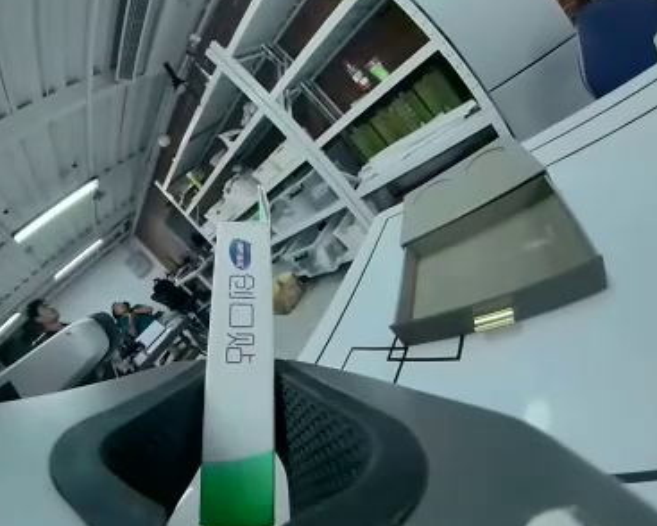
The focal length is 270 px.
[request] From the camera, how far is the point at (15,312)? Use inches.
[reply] The point at (15,312) sits 105.2 in from the camera.
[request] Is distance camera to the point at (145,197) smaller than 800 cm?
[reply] Yep
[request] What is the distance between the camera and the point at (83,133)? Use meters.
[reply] The z-distance from the camera to the point at (83,133) is 1.865 m.
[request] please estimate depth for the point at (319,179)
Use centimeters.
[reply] Looking through the camera, the point at (319,179) is about 180.7 cm away.
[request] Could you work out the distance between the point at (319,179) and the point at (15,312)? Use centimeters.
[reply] The point at (15,312) lies at a distance from the point at (319,179) of about 548.4 cm.
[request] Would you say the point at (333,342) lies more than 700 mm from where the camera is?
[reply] Nope
